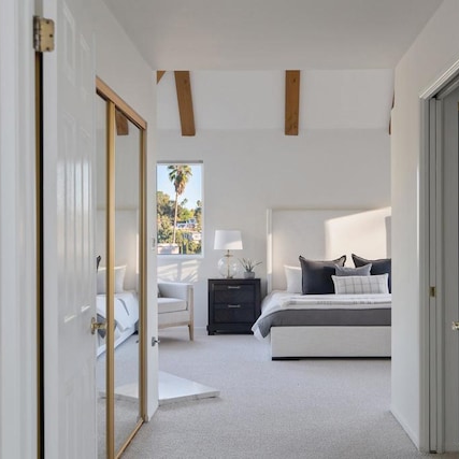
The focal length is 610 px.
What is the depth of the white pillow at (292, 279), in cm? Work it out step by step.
Endpoints: (292, 265), (295, 293)
Actual size ≈ 34.9 cm
Apparent size = sqrt((295 - 292)^2 + (293 - 265)^2) = 28 px
Distance = focal length * actual size / apparent size = 610 * 34.9 / 28 = 760.3 cm
